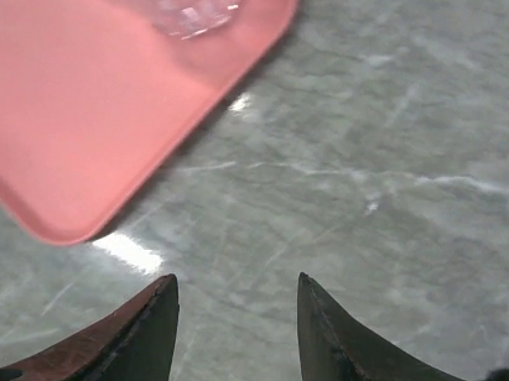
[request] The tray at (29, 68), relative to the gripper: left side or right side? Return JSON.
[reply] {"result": "left"}
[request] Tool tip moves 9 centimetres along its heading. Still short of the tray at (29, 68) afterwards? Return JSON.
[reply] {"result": true}
